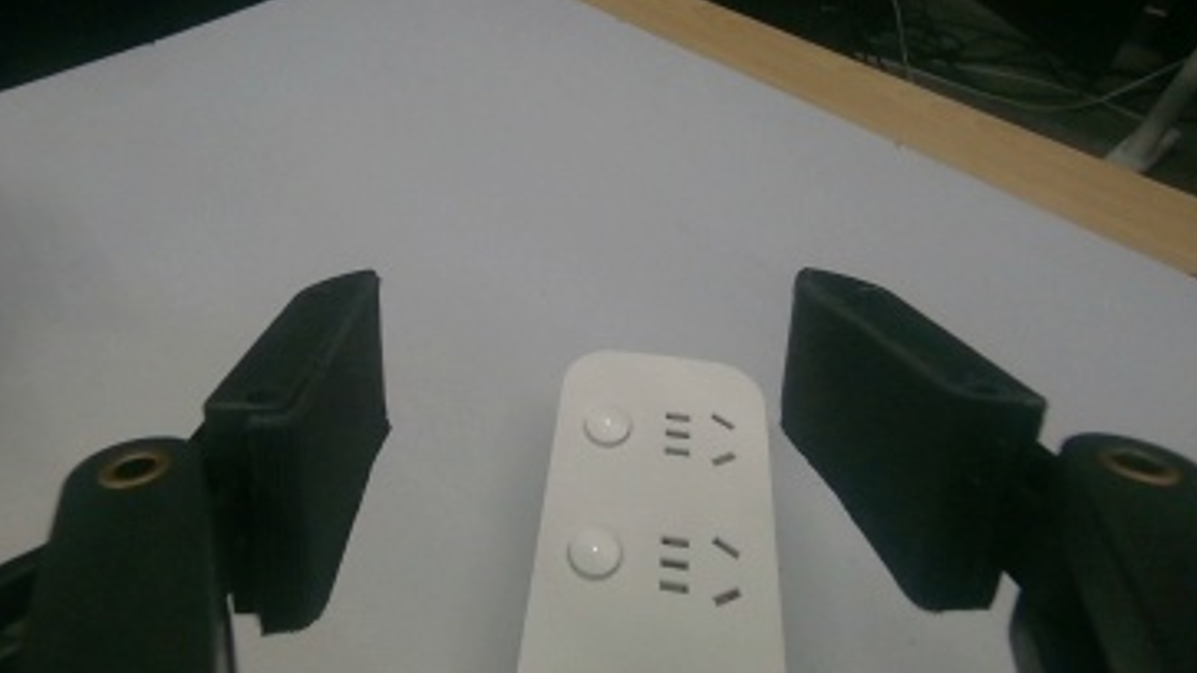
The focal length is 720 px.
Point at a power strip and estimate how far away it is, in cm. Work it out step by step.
Position in the image: (654, 582)
Edges: (542, 512), (769, 512)
Span in pixels = 769 - 542 = 227 px
Physical span: about 6.5 cm
Depth = focal length * physical span / span in pixels = 720 * 6.5 / 227 = 20.6 cm
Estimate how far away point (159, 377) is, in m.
0.28
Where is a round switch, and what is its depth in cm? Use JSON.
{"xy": [595, 549], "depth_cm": 19.8}
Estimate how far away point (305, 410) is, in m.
0.07
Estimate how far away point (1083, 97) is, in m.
1.66
